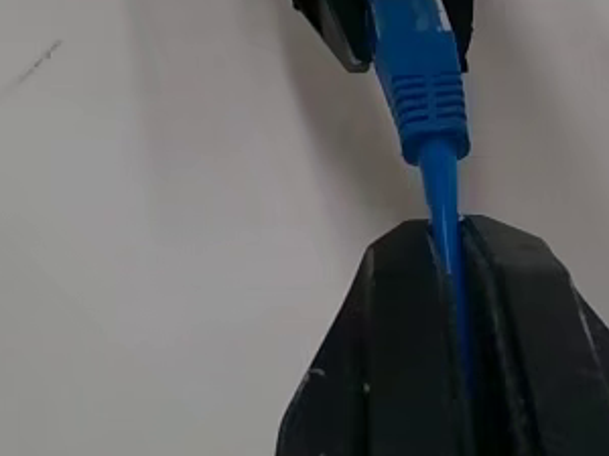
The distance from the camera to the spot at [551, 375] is 66 mm.
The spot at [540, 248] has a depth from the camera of 82 mm.
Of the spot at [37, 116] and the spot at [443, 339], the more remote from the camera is the spot at [37, 116].
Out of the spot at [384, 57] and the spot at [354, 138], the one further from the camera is the spot at [354, 138].
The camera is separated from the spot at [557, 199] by 177 mm.
